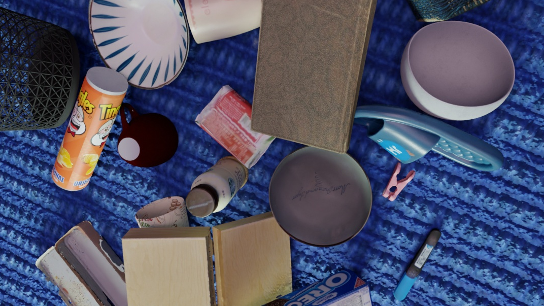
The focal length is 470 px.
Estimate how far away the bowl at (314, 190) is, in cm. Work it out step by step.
Opposite edges: (268, 196), (372, 196)
True span parallel to the image plane ≈ 15.3 cm
Span in the image = 372 − 268 = 104 px
Distance = focal length × true span / span in the image = 470 × 15.3 / 104 = 69.1 cm
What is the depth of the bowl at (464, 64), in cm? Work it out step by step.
Opposite edges: (400, 70), (515, 70)
True span parallel to the image plane ≈ 14.8 cm
Span in the image = 515 − 400 = 115 px
Distance = focal length × true span / span in the image = 470 × 14.8 / 115 = 60.5 cm
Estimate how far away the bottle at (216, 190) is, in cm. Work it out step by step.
Opposite edges: (239, 161), (191, 214)
True span parallel to the image plane ≈ 10.3 cm
Span in the image = √((239 − 191)² + (214 − 161)²) = 72 px
Distance = focal length × true span / span in the image = 470 × 10.3 / 72 = 67.2 cm
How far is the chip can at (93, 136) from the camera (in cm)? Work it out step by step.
Opposite edges: (112, 69), (62, 189)
True span parallel to the image plane ≈ 20.4 cm
Span in the image = √((112 − 62)² + (189 − 69)²) = 130 px
Distance = focal length × true span / span in the image = 470 × 20.4 / 130 = 73.8 cm
